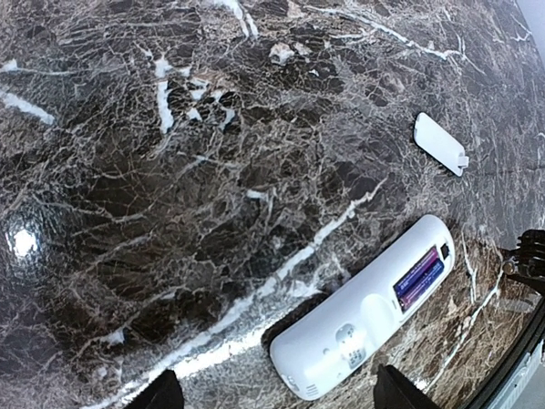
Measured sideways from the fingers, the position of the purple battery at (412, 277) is 7.9 cm to the right.
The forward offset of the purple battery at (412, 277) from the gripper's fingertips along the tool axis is 7.8 cm.
